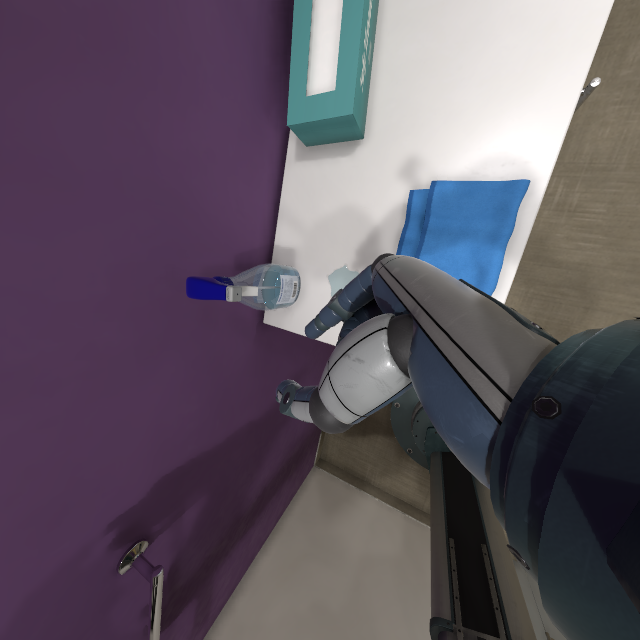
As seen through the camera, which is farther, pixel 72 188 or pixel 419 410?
pixel 419 410

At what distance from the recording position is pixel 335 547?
41.86 inches

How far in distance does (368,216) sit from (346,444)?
1358 mm

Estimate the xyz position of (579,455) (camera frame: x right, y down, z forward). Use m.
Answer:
(0.036, 0.019, 0.034)

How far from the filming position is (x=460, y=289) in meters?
0.08

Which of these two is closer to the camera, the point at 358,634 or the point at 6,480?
the point at 6,480

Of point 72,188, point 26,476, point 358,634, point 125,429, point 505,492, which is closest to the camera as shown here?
point 505,492

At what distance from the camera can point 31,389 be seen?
25.3 cm

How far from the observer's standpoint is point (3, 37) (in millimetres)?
188

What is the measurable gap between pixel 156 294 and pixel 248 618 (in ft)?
3.70

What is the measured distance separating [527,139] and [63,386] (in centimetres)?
68.3

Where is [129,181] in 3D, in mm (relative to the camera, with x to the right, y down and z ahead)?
(-221, -161, 283)

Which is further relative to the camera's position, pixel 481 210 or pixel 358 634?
pixel 358 634

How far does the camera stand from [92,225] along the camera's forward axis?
26.4 centimetres

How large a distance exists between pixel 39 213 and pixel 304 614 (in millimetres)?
1295

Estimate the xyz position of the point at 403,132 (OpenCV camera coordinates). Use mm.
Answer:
(141, -318, 413)

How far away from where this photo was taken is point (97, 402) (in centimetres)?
31.3

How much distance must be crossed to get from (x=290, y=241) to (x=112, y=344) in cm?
35.6

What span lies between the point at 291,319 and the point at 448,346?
49.6cm

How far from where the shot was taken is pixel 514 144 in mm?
357

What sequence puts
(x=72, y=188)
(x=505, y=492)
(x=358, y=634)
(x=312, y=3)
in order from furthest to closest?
(x=358, y=634) → (x=312, y=3) → (x=72, y=188) → (x=505, y=492)

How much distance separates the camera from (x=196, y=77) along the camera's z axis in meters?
0.32

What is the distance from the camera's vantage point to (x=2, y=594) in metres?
0.28
